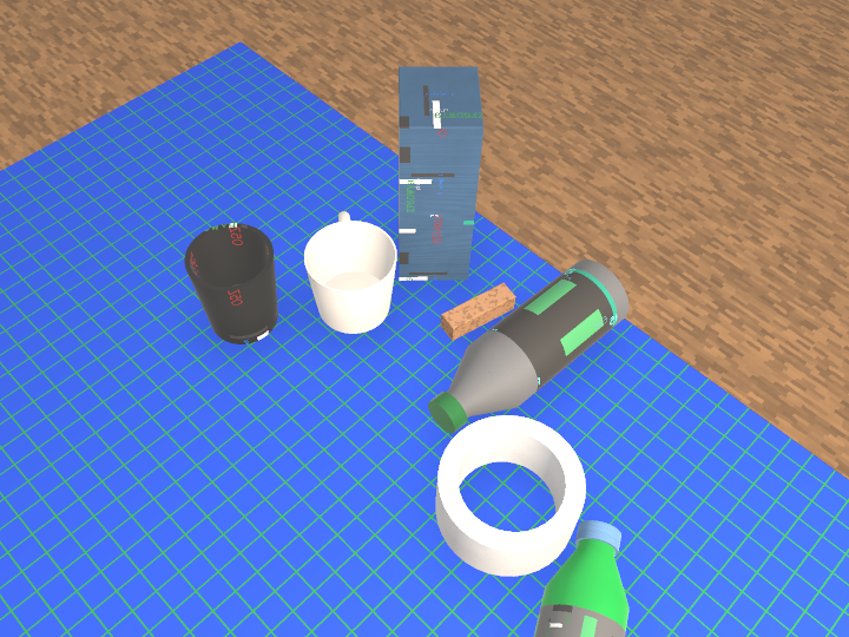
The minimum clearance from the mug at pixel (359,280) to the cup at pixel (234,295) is 0.024m.
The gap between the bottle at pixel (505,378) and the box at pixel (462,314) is 0.019m.
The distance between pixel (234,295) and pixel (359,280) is 0.132m.
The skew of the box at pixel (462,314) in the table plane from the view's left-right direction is 33°.
